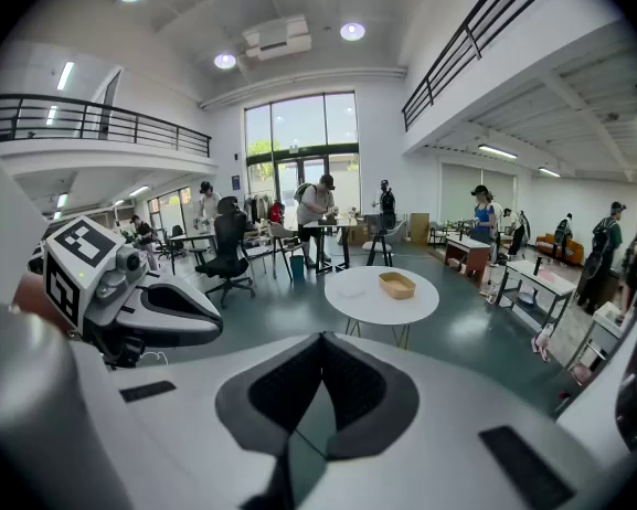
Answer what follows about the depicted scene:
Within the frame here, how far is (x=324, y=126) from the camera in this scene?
13.642ft

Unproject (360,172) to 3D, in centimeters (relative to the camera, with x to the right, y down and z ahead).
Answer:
(116.4, -230.7, 428.8)

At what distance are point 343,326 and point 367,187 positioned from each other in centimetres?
406.6

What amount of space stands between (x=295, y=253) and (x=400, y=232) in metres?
2.138

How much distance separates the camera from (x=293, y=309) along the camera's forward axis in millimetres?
1707

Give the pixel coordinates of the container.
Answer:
(397, 285)

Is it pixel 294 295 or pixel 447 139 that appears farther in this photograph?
pixel 447 139

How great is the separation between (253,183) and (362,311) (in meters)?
5.521

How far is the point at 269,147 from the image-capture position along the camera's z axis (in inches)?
178.21

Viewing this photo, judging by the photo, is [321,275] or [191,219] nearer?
[321,275]

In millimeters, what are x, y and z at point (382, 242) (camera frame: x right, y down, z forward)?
(773, -152, 1927)

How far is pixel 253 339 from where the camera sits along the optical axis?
1.300m

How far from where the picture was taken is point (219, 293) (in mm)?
2049

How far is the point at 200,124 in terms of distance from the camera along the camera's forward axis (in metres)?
3.802

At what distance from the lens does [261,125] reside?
170.51 inches

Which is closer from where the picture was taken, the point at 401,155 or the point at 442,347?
the point at 442,347

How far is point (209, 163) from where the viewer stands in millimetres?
4343

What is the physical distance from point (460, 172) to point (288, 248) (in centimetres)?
554.5
